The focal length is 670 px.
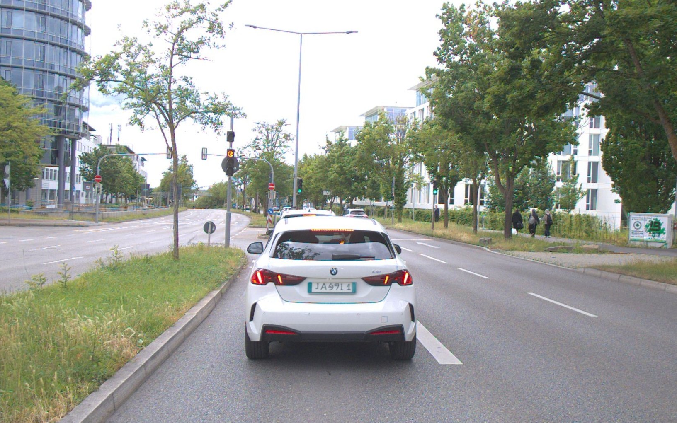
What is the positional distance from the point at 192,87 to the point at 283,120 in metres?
64.3

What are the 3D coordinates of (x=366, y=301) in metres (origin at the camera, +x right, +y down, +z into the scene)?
(0.27, 0.84, 6.49)

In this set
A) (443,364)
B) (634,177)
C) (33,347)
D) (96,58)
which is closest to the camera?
(33,347)

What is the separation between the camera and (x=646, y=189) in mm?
31835

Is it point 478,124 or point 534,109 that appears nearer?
point 534,109

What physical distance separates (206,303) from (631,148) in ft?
86.5

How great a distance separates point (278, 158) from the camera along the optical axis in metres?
66.3

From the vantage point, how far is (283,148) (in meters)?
76.6

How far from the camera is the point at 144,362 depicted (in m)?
6.09

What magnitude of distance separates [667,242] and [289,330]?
2769cm

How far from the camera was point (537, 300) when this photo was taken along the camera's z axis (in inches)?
481

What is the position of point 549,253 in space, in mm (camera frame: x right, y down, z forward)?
(8066, 1534, 25759)

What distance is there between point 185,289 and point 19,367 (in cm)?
568

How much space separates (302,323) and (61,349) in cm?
221

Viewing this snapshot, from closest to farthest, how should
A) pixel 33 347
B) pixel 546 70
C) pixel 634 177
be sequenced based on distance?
1. pixel 33 347
2. pixel 546 70
3. pixel 634 177

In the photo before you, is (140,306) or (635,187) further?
(635,187)

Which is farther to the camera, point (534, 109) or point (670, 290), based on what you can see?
point (534, 109)

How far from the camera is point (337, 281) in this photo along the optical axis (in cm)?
655

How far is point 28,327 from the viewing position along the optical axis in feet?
19.7

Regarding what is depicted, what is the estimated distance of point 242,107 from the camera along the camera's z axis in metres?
15.8

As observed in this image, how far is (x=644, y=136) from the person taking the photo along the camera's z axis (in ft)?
110

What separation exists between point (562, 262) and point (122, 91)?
14005 millimetres

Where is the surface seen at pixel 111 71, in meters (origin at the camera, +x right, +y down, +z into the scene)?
(-5.25, -3.09, 15.42)
